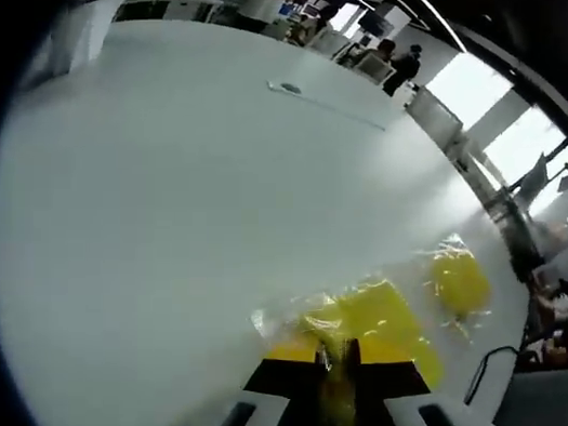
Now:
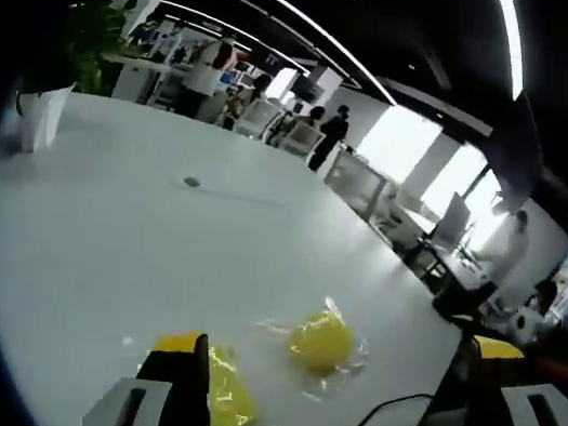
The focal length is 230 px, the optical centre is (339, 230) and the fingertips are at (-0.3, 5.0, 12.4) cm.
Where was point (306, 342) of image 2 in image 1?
[449, 278]
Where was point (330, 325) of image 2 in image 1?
[470, 263]
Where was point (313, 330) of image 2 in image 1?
[455, 267]
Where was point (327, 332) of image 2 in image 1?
[468, 269]
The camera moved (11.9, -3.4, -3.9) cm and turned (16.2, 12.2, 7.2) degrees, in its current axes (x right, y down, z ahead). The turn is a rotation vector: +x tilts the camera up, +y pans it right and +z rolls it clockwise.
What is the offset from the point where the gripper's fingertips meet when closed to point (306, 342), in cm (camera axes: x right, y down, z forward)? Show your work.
Same point in image 1: (449, 278)
Lens distortion: too large to triangulate
Depth ≈ 25.3 cm
Right of the camera ≈ -4.0 cm
Down from the camera ≈ 13.5 cm
Offset = (right, down, depth) − fingertips = (-4.0, 13.5, 25.3) − (-0.3, 5.0, 12.4) = (-3.7, 8.5, 12.9) cm
Between the fingers? no
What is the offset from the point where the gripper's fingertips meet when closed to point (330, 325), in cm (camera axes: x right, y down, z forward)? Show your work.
Same point in image 1: (470, 263)
Lens distortion: too large to triangulate
Depth ≈ 27.7 cm
Right of the camera ≈ -1.1 cm
Down from the camera ≈ 12.3 cm
Offset = (right, down, depth) − fingertips = (-1.1, 12.3, 27.7) − (-0.3, 5.0, 12.4) = (-0.8, 7.3, 15.3) cm
Between the fingers? no
